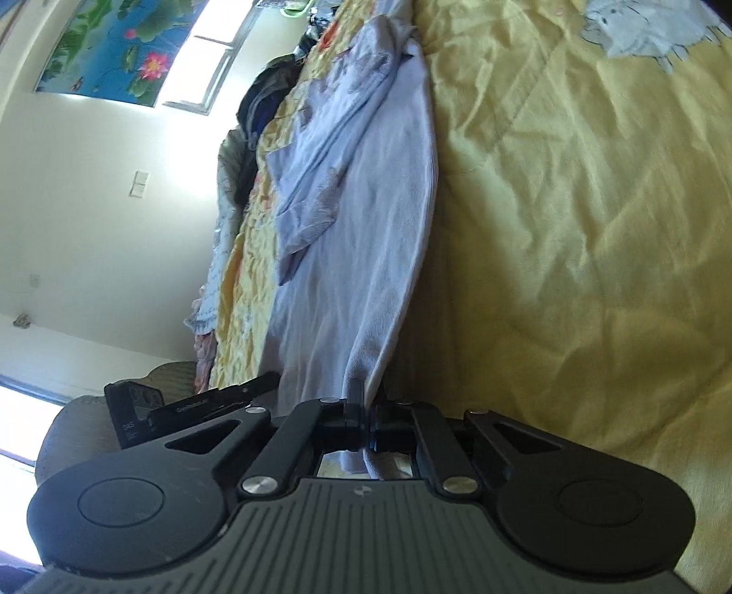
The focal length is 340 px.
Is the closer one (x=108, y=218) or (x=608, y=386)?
(x=608, y=386)

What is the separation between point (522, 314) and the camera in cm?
11.4

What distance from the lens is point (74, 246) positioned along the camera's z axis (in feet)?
5.755

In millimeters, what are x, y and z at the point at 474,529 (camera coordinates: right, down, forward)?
(18, 35, 43)

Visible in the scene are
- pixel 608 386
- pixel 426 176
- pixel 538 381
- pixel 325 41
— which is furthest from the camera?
pixel 325 41

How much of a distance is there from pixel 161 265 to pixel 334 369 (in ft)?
7.639

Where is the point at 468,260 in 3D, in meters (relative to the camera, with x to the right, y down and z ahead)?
(0.046, -0.020, 0.142)

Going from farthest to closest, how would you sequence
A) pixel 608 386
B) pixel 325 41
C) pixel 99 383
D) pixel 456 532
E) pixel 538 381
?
pixel 99 383 → pixel 325 41 → pixel 538 381 → pixel 608 386 → pixel 456 532

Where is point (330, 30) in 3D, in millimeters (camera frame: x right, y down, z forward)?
(-68, -615, 575)

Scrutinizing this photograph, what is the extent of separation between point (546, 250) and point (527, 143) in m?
0.050

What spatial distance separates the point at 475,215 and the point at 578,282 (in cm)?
6.1

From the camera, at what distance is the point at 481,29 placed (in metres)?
0.149

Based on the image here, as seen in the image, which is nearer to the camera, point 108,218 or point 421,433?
point 421,433

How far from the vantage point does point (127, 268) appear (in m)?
1.983

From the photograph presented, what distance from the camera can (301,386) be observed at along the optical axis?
0.915 ft

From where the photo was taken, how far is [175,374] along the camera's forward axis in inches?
81.75

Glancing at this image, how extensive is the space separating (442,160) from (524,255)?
0.259 feet

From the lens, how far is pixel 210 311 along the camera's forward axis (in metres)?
1.219

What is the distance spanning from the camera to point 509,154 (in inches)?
5.01

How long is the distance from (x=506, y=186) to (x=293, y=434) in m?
0.123

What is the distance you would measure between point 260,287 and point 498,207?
0.442 m

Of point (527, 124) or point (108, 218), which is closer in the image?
point (527, 124)

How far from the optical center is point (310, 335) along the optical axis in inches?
11.12
